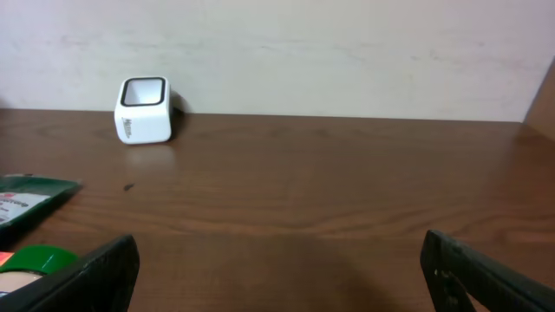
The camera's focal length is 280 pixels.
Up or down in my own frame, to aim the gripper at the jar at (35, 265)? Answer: down
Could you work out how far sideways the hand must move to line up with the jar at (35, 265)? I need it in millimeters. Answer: left 176 mm
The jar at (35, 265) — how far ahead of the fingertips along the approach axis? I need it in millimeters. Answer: 79 mm
